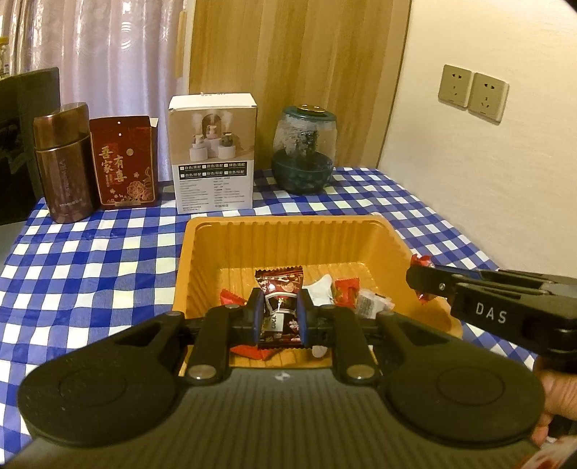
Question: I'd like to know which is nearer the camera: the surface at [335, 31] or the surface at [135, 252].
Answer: The surface at [135, 252]

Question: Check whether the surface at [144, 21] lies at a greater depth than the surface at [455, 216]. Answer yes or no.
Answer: Yes

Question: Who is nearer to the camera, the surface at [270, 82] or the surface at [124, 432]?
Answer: The surface at [124, 432]

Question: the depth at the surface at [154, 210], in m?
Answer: 0.433 m

